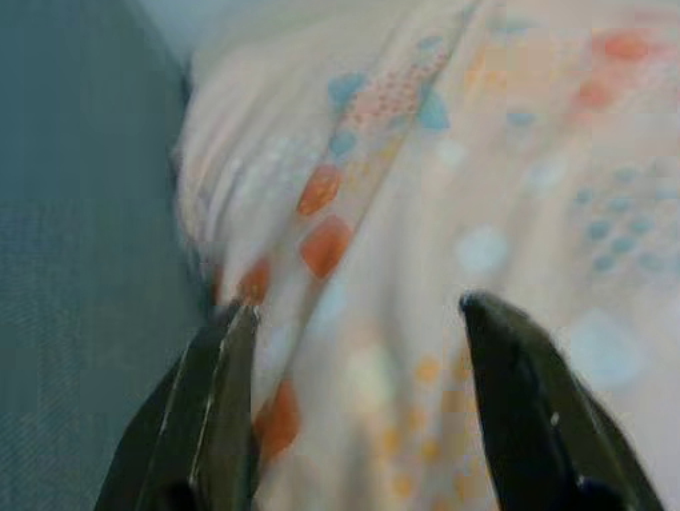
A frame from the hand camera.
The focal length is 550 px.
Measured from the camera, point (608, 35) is 22.1 centimetres away.
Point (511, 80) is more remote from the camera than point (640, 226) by 6.3 centimetres.
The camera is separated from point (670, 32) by 21.0 centimetres.
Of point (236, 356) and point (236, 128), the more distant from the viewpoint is point (236, 128).
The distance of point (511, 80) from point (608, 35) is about 4.4 centimetres.
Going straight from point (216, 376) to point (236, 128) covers 28.8 centimetres.
